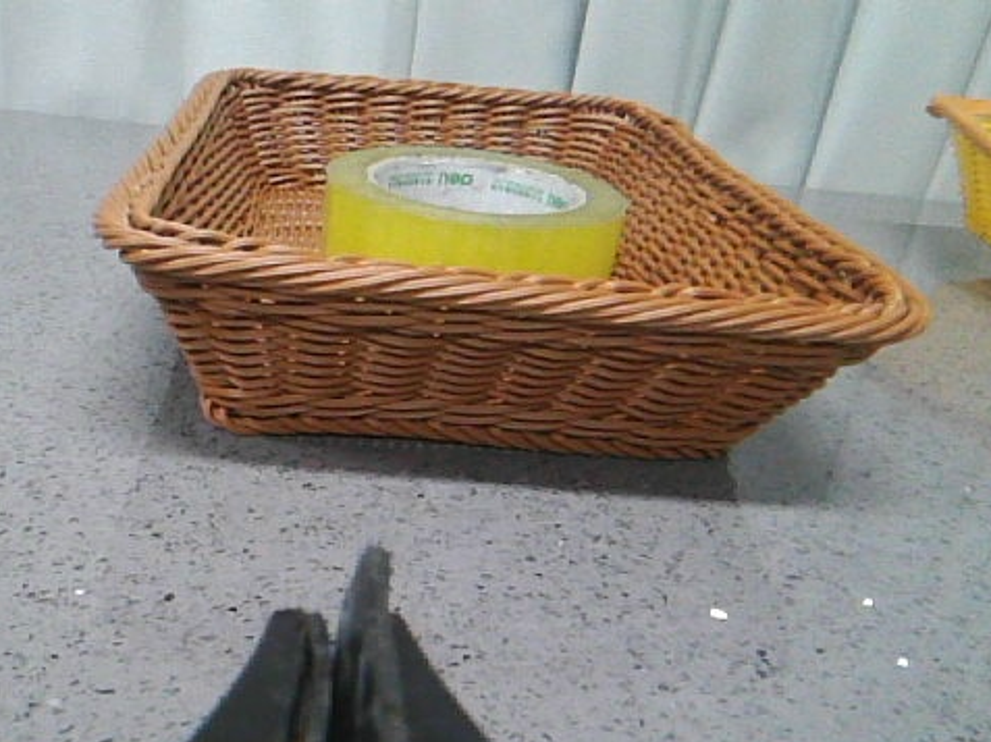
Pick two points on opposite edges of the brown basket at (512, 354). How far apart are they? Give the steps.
Real size ≈ 23.0 cm
Opposite edges: (107, 244), (912, 288)
Size in the image = √((912 - 107)² + (288 - 244)²) = 806 px
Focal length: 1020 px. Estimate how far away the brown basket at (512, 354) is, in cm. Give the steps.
Depth = focal length × real size / size in the image = 1020 × 23.0 / 806 = 29.1 cm
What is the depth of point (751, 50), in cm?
73.5
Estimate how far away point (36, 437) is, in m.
0.307
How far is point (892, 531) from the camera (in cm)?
30.6
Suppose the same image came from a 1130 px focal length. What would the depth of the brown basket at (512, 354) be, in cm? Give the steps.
Depth = focal length × real size / size in the image = 1130 × 23.0 / 806 = 32.2 cm
